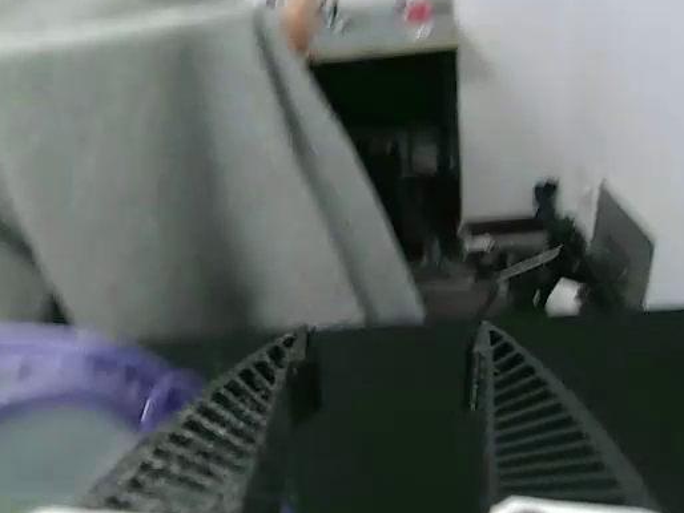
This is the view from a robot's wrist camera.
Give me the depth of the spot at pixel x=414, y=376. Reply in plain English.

The spot at pixel x=414, y=376 lies at roughly 420mm from the camera.

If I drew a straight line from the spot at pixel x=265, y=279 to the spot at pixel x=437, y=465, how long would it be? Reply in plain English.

Measured point to point, the spot at pixel x=265, y=279 and the spot at pixel x=437, y=465 are 340mm apart.

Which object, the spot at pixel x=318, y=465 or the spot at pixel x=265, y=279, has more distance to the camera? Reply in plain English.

Comparing the spot at pixel x=265, y=279 and the spot at pixel x=318, y=465, the more distant object is the spot at pixel x=265, y=279.

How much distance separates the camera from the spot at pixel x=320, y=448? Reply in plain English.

The distance between the lens and the spot at pixel x=320, y=448 is 385mm.

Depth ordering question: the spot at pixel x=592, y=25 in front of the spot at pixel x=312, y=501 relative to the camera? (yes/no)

No.

